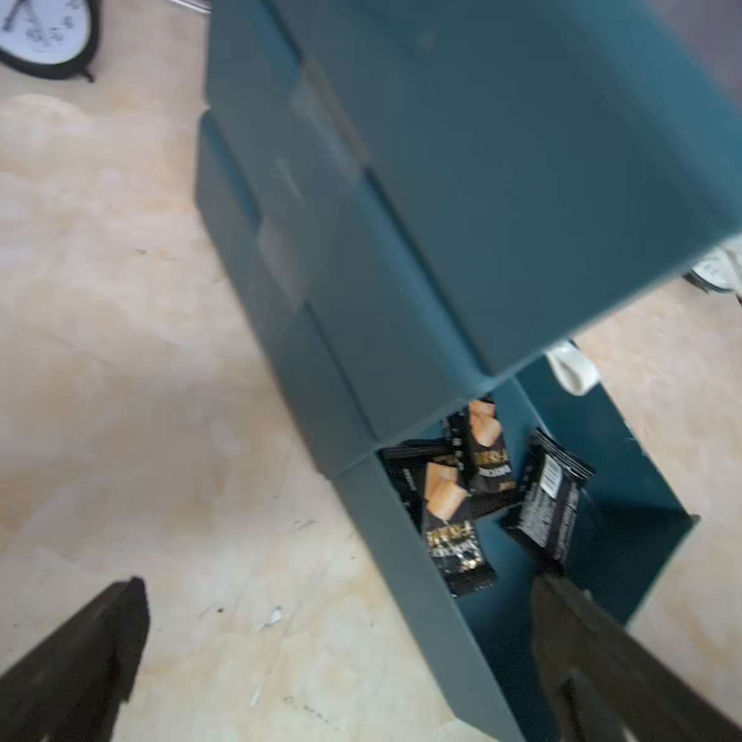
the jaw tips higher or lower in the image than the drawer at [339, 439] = lower
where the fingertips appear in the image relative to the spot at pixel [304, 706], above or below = above
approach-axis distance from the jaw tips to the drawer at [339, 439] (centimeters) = 11.3
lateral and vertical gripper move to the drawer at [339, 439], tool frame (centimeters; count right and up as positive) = (0.2, -4.0)
